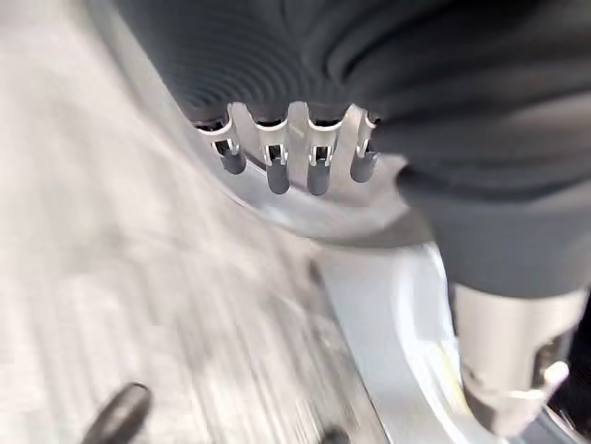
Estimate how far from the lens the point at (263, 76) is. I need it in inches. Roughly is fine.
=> 3 inches
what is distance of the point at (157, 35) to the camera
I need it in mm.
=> 62 millimetres
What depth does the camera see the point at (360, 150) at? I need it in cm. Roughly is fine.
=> 16 centimetres
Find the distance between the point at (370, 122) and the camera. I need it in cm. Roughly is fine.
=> 14 centimetres
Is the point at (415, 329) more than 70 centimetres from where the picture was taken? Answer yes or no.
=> No
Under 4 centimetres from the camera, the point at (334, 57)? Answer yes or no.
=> No
